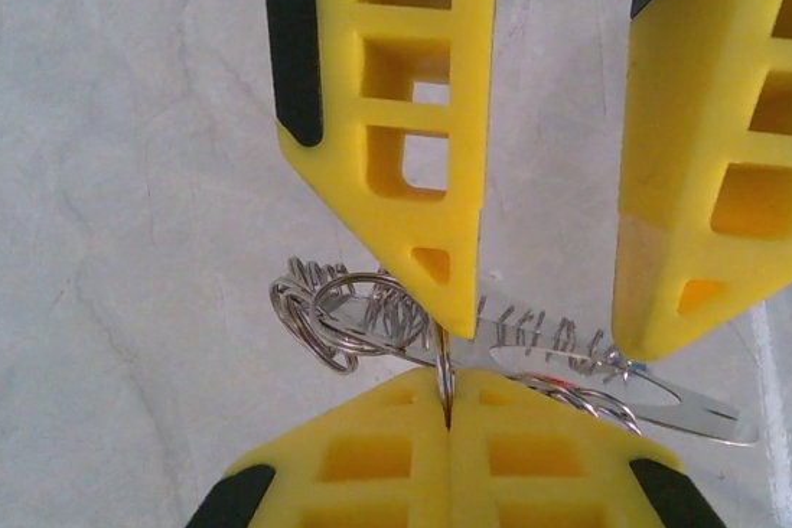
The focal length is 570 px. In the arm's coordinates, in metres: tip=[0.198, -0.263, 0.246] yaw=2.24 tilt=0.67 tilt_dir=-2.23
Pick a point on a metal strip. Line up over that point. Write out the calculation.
Metal strip: at (569, 346)
Going straight down, the gripper lands at: (523, 328)
Gap right in the picture ≈ 0.024 m
Gap up in the picture ≈ -0.010 m
Picture right, in the arm's axes = (cos(yaw), sin(yaw)) = (cos(2.24), sin(2.24)) = (-0.620, 0.784)
Picture up, in the arm's axes = (-sin(yaw), cos(yaw)) = (-0.784, -0.620)
Move = gap right × picture right + gap up × picture up = 0.024 × (-0.620, 0.784) + (-0.010) × (-0.784, -0.620) = (-0.007, 0.025) m
Target = tip + move = (0.198, -0.263) + (-0.007, 0.025) = (0.191, -0.238) m
Length of the move = √((-0.007)² + 0.025²) = 0.026 m
Already lined up (within 0.02 m)? 0.026 ≥ 0.02, so no
